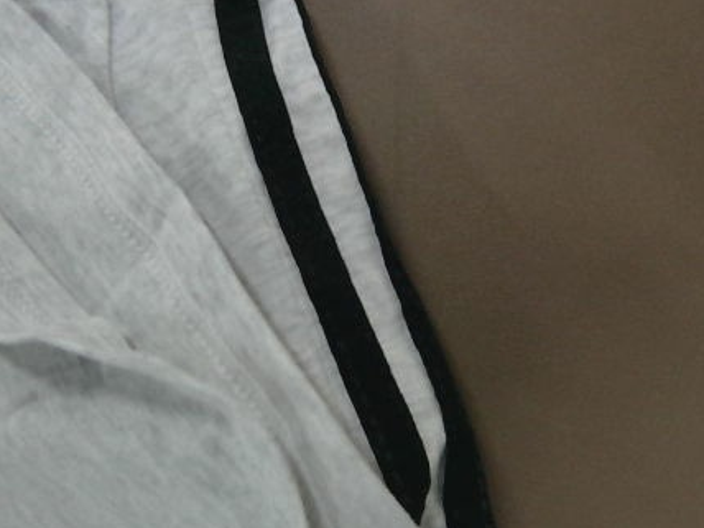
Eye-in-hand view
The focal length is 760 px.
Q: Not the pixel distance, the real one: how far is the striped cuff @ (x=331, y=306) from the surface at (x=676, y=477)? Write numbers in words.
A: four inches
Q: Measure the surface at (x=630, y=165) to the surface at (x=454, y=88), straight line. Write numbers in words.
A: two inches
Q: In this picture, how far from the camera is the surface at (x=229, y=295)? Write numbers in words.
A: eight inches
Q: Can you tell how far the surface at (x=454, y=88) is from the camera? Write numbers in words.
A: eight inches
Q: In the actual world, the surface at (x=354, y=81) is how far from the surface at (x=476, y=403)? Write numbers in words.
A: four inches
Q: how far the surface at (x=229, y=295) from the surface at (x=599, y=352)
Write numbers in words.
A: four inches
